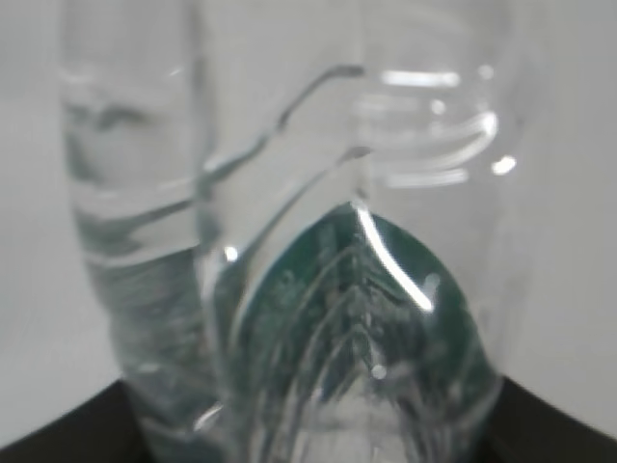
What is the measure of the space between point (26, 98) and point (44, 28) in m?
0.045

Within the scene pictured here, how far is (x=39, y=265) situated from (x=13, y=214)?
0.121 feet

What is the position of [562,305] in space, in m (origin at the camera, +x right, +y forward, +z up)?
(0.140, 0.265, -0.051)

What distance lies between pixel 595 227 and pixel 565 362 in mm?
77

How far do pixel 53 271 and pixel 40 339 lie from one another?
0.042 meters

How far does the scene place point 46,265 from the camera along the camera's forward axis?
0.971 ft

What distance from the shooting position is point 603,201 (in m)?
0.270

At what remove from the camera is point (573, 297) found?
26.6 centimetres

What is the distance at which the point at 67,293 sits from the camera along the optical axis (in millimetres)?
314

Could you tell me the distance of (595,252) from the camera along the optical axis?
0.876 feet

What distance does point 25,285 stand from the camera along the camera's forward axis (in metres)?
0.283

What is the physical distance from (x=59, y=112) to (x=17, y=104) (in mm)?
29

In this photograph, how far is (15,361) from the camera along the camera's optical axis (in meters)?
0.279

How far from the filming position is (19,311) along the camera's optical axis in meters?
0.280

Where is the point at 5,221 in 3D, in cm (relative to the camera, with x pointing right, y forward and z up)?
(-17.2, 26.8, -0.4)

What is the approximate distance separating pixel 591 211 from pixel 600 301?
0.165 ft

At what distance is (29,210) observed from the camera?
28.3 cm

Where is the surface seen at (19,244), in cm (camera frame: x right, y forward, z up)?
(-16.9, 27.7, -1.8)
